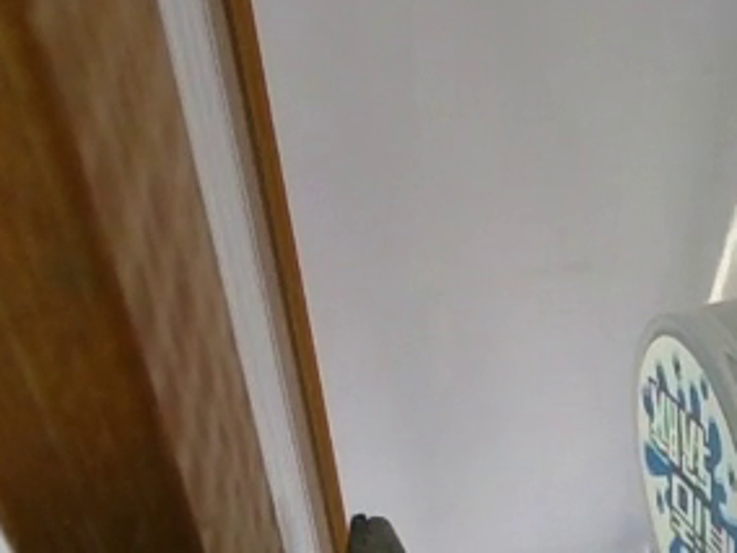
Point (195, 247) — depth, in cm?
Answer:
6.2 centimeters
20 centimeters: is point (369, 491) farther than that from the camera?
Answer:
Yes
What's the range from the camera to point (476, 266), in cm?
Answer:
41.8 centimeters
